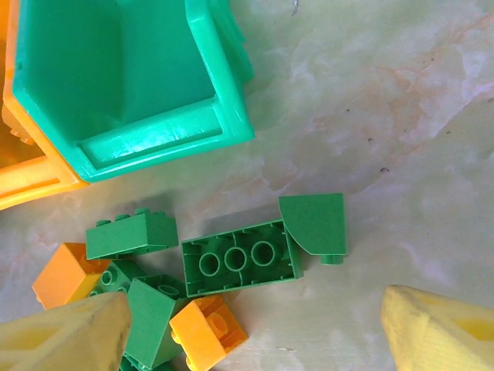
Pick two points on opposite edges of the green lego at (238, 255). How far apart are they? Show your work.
Real span ~ 3.1 cm
Edge pixels: (234, 230), (245, 287)
Span in pixels = sqrt((245 - 234)**2 + (287 - 230)**2) = 58 px
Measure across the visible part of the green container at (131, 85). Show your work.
Real span ~ 12.7 cm
Edge pixels: (14, 90), (241, 90)
Span in pixels = 241 - 14 = 227 px
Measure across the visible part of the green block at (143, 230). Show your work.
Real span ~ 5.6 cm
Edge pixels: (86, 244), (175, 223)
Span in pixels = sqrt((175 - 86)**2 + (244 - 223)**2) = 91 px
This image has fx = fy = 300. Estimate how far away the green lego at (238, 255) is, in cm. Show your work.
Distance = focal length * real span / span in pixels = 300 * 3.1 / 58 = 16.0 cm
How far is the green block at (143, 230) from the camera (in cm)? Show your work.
Distance = focal length * real span / span in pixels = 300 * 5.6 / 91 = 18.5 cm
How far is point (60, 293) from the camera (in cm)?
19.0
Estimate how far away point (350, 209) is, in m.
0.17
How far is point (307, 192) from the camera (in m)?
0.18
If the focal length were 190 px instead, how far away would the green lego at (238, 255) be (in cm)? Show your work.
Distance = focal length * real span / span in pixels = 190 * 3.1 / 58 = 10.2 cm
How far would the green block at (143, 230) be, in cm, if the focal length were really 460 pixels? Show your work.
Distance = focal length * real span / span in pixels = 460 * 5.6 / 91 = 28.3 cm
